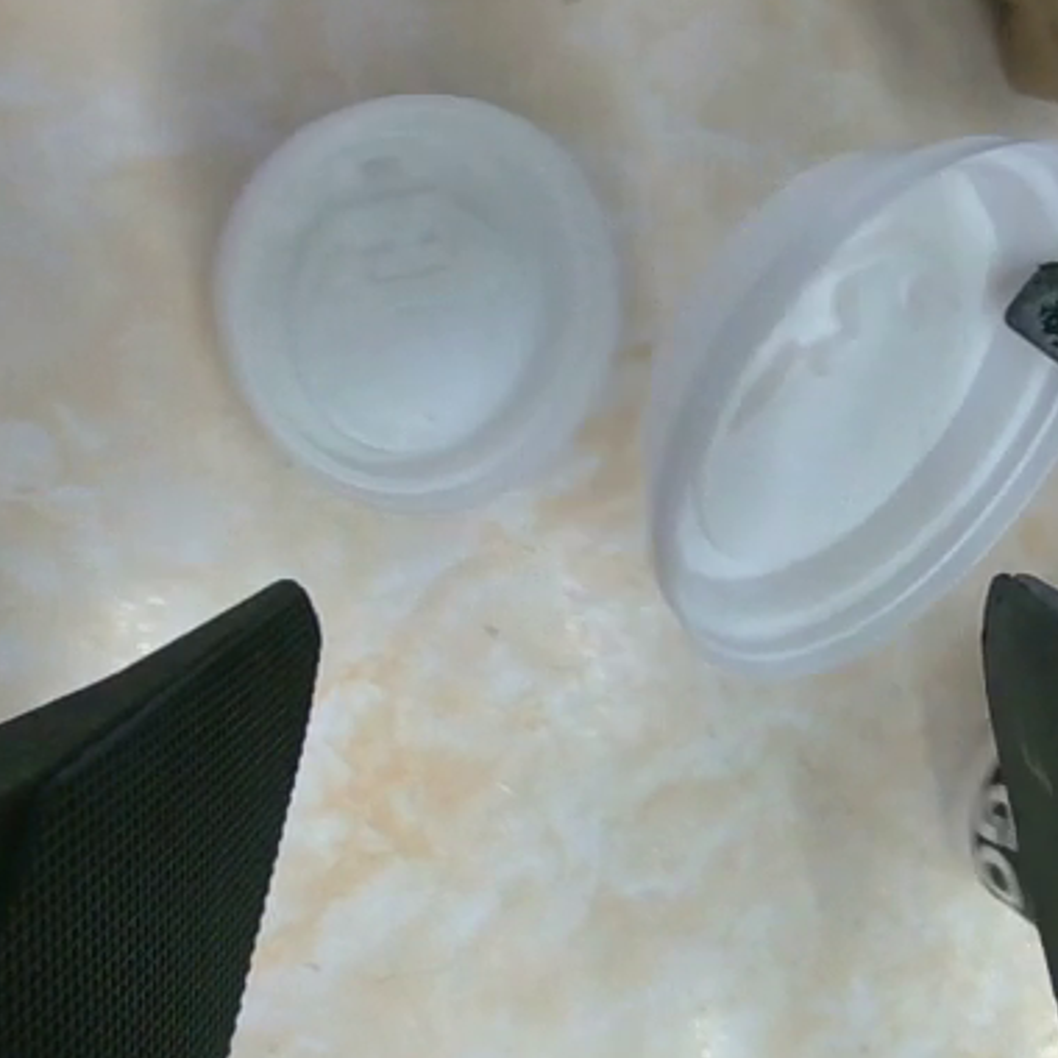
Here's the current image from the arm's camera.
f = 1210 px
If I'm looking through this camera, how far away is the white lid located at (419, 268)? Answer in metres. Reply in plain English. Around 0.298 m.
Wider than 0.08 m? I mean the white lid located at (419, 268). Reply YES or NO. YES
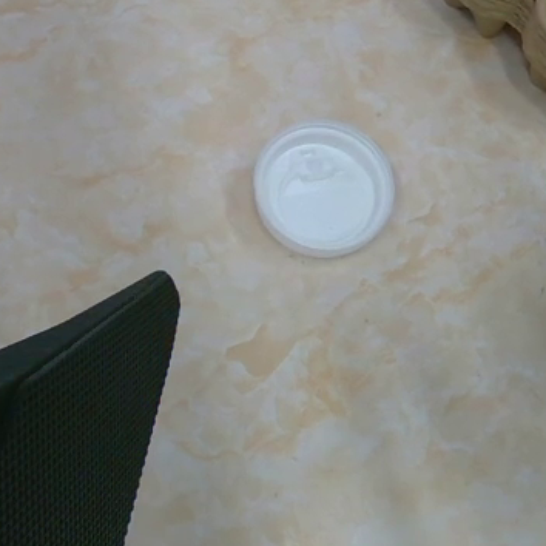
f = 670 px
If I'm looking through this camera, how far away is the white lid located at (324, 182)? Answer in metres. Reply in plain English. Around 0.453 m.
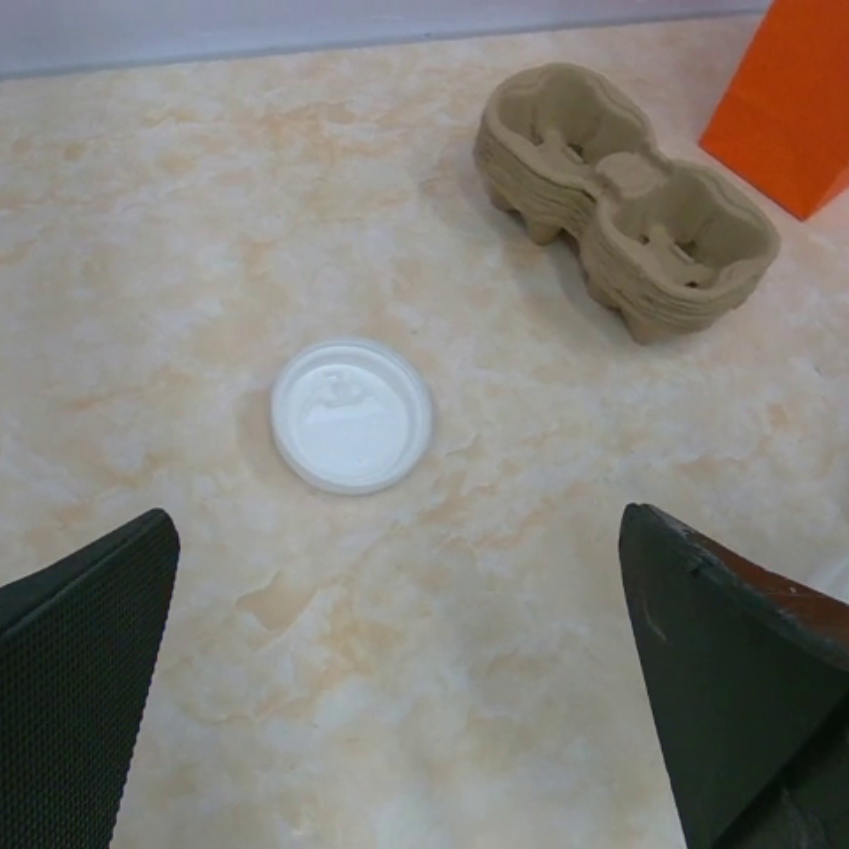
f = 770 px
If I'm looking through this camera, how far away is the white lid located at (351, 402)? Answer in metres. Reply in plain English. Around 0.455 m.
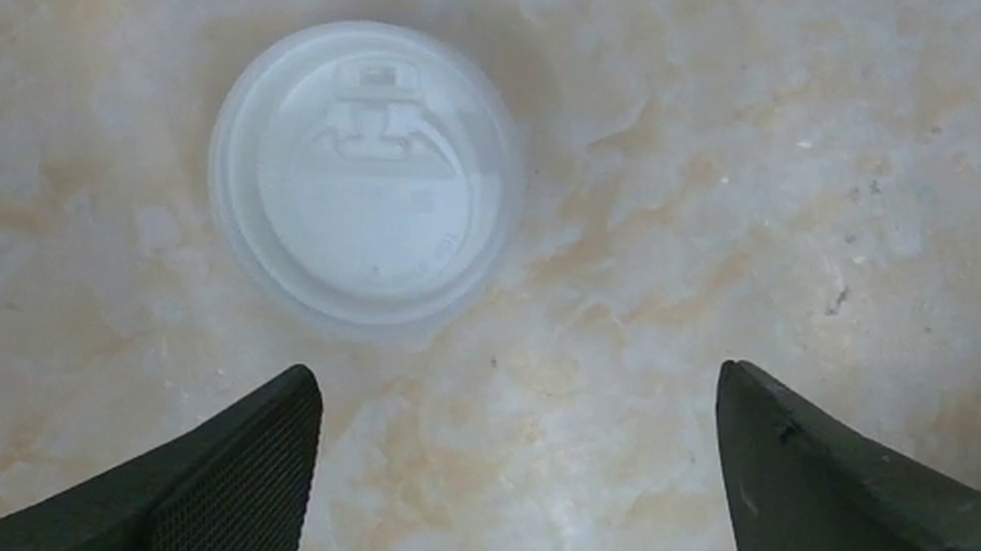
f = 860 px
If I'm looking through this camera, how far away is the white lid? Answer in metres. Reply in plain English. Around 0.260 m.
